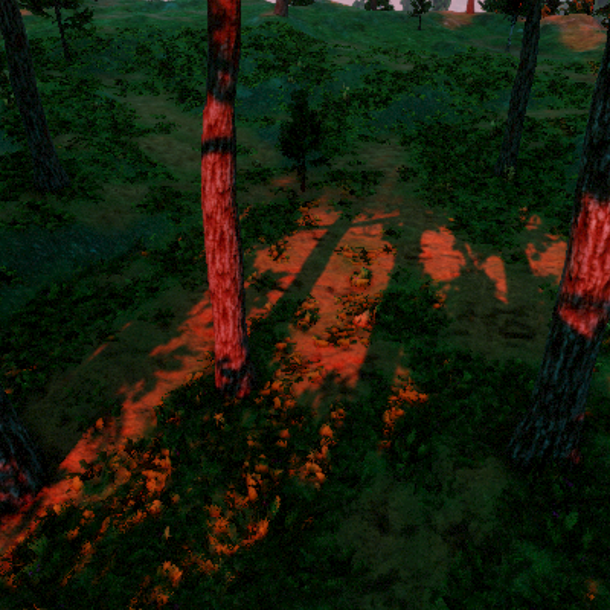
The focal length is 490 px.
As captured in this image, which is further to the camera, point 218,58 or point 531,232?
point 531,232

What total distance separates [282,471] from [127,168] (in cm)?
1398

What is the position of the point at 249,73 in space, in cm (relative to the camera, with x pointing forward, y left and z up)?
(2875, 313, 1351)

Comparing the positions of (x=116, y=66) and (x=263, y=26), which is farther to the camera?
(x=263, y=26)

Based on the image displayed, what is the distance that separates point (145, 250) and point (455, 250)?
9.18m

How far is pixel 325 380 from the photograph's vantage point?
1022cm

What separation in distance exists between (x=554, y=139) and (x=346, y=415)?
18093 millimetres

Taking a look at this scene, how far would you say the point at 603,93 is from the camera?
5.25 meters

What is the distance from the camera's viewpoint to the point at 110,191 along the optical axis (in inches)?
655

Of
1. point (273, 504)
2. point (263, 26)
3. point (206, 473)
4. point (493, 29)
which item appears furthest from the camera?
point (493, 29)

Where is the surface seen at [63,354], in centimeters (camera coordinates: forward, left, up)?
(1079, 499, -102)

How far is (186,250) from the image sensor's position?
46.9 ft

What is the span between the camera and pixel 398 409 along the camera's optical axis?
9.30 m

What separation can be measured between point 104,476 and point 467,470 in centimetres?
606

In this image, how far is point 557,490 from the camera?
7147mm

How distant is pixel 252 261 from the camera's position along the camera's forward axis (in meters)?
14.1

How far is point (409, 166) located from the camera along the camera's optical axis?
20.4m

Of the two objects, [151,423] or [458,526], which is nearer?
[458,526]

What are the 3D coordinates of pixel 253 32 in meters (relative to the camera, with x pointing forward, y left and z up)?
(32.60, 3.25, 18.07)

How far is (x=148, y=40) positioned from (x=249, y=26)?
6.85 metres

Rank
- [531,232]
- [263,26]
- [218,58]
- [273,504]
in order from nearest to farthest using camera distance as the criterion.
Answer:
[218,58]
[273,504]
[531,232]
[263,26]

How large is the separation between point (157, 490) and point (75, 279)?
7251 millimetres

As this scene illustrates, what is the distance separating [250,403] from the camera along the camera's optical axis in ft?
31.9
